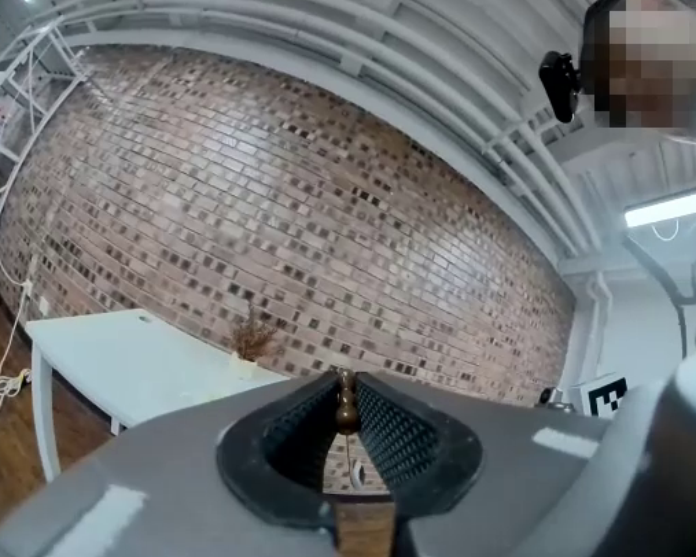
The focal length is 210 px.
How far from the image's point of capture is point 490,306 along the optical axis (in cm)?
133.5

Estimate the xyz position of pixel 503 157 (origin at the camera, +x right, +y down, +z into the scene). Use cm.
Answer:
(117.1, -90.9, 121.8)

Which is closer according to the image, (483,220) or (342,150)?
(342,150)

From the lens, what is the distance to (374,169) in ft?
3.672

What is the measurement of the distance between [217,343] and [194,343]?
108 millimetres

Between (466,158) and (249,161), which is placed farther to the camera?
(466,158)

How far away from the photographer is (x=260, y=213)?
924 millimetres

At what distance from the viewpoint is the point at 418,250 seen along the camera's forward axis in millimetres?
1167

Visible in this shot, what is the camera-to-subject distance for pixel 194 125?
0.824 meters

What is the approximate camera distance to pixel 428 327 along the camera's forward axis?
1159mm

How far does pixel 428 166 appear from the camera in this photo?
49.09 inches

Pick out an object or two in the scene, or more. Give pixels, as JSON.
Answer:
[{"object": "spoon", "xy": [342, 409]}]

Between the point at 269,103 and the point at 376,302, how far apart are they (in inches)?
51.81

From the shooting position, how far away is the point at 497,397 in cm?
134.0

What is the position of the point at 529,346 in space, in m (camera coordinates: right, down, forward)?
(1.646, 0.618, 1.495)

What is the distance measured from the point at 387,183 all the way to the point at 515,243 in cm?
127.2

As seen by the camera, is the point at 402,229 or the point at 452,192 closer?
the point at 402,229

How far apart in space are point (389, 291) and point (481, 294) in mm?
740
